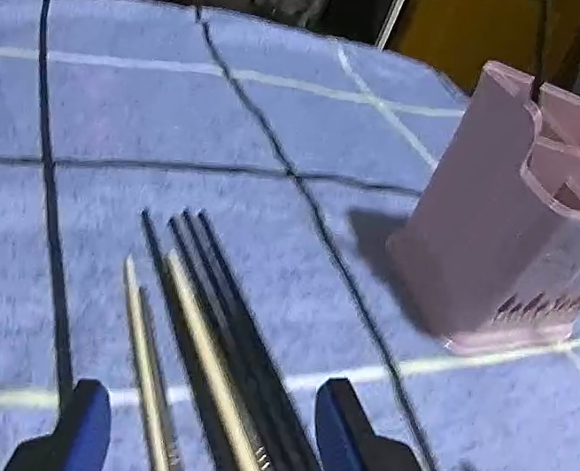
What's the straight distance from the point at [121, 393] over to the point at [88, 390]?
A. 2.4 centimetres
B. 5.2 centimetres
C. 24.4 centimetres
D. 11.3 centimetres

D

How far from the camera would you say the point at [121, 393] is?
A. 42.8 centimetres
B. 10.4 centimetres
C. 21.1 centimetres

C

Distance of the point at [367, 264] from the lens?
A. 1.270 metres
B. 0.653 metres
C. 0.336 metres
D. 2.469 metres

C

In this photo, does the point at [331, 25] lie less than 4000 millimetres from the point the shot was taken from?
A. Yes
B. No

A

